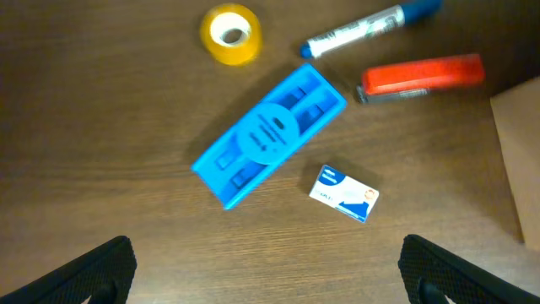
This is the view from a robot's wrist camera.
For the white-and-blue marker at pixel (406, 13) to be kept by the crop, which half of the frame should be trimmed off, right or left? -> left
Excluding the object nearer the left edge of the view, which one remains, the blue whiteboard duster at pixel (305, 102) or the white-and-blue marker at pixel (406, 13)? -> the white-and-blue marker
